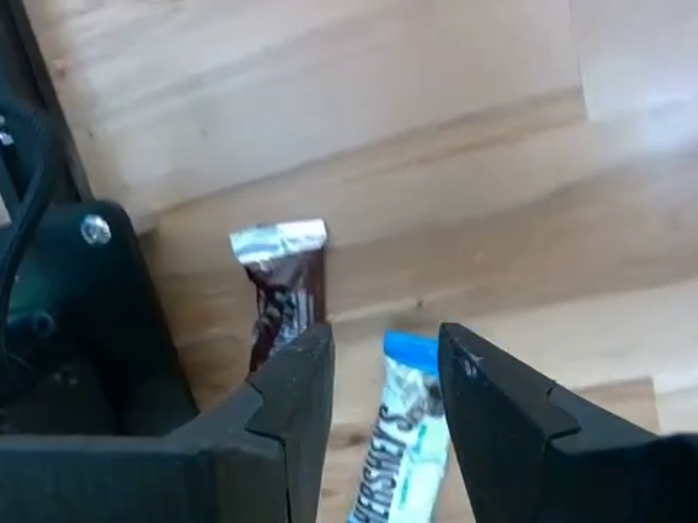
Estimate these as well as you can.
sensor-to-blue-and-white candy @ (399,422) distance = 16.3 centimetres
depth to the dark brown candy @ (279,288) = 16.1 centimetres
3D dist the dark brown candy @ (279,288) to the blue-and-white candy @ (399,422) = 6.2 centimetres
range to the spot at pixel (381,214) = 16.1 centimetres
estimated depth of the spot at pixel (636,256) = 15.0 centimetres
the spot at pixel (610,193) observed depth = 14.7 centimetres
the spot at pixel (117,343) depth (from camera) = 16.2 centimetres
